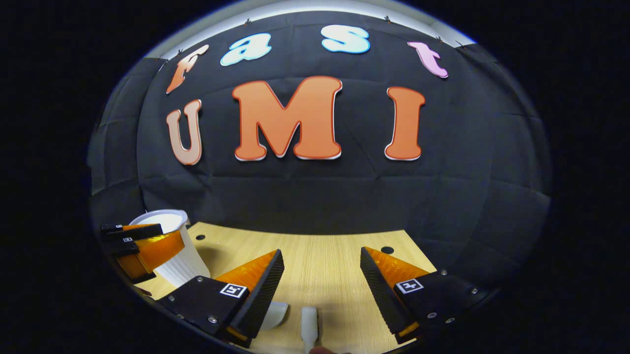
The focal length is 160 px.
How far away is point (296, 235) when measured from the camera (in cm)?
53.2

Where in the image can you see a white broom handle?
[308, 322]

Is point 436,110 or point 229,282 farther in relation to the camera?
point 436,110

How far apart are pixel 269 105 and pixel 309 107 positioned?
0.104 meters

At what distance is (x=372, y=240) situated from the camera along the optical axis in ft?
1.652

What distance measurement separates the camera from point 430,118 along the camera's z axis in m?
0.360

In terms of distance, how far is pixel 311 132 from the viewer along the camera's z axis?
1.270 ft

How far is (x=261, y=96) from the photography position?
345 mm

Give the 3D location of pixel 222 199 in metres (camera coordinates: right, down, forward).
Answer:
(-0.327, 0.073, 0.479)

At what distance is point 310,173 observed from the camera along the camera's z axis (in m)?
0.434

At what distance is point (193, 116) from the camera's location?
1.175 feet

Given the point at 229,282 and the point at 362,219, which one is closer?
the point at 229,282

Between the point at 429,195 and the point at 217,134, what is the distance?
0.742 m

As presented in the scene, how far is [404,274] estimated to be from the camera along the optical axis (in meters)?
0.079

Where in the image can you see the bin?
[186, 264]

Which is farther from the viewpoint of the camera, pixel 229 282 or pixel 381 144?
pixel 381 144

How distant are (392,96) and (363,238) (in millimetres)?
530

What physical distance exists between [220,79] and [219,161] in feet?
1.001

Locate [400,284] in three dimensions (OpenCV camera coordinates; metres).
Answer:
(0.050, 0.070, 0.064)
